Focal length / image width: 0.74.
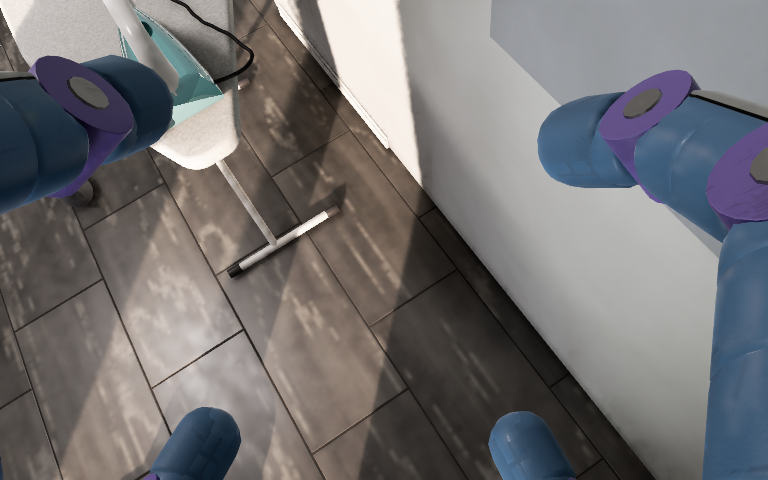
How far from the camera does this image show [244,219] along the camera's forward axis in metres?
1.798

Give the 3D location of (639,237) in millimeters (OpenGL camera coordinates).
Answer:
(361, 4, -813)

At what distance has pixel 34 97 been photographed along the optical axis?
0.096 metres

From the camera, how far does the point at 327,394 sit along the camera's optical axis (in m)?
1.539

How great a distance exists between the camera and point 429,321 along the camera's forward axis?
1.586m

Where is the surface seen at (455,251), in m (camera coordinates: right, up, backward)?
(0.207, -0.033, -1.663)

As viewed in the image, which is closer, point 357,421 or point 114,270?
point 357,421

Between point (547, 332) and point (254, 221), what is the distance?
0.930 meters

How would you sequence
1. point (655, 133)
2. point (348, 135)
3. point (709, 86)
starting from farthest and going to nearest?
point (348, 135)
point (709, 86)
point (655, 133)

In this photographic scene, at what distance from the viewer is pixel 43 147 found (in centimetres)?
9.4

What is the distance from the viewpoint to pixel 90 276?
5.853ft

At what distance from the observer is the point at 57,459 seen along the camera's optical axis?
155.9 cm

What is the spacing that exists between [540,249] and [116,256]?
4.321ft

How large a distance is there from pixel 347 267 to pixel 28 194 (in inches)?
62.77

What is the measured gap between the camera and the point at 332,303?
164.5 cm

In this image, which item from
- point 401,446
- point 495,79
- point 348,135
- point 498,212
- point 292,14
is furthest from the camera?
point 292,14

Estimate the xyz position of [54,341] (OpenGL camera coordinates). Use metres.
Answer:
(-0.979, -0.301, -1.707)

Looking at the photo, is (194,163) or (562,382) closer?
(194,163)

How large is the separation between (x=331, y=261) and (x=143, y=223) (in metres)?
0.641

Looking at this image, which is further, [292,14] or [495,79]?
[292,14]

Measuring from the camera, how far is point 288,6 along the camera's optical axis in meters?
1.993

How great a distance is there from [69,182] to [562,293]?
3.907 feet
